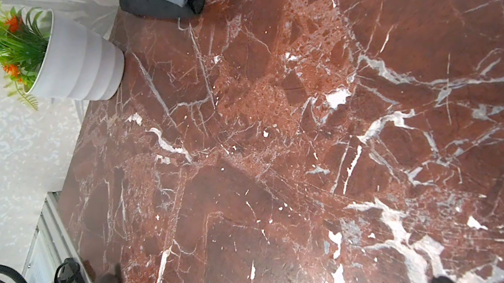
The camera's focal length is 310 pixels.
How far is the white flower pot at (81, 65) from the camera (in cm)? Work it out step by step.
Physical size ≈ 11.2 cm
Edges: (73, 99), (80, 24)
Apparent size = √((80 − 73)² + (99 − 24)²) = 75 px
Depth = focal length × physical size / apparent size = 310 × 11.2 / 75 = 46.3 cm
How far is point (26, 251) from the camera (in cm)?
67.3
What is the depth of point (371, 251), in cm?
20.6
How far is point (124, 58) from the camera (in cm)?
54.4
